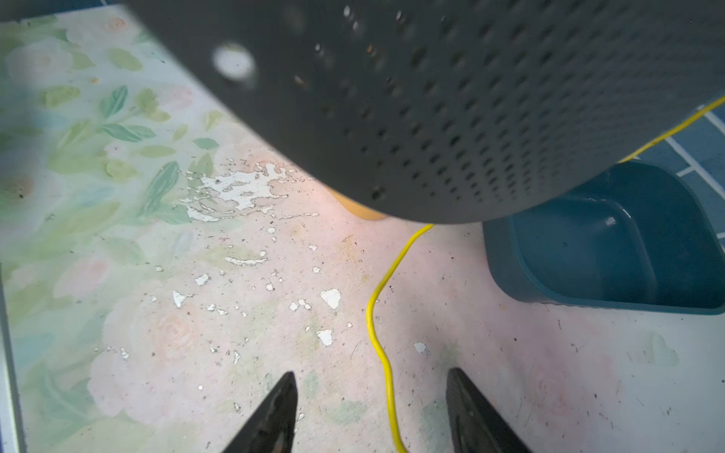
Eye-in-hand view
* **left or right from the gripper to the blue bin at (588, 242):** right
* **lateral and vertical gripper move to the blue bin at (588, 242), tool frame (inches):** right 11.2 / down 2.6
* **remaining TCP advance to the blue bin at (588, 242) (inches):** 8.8
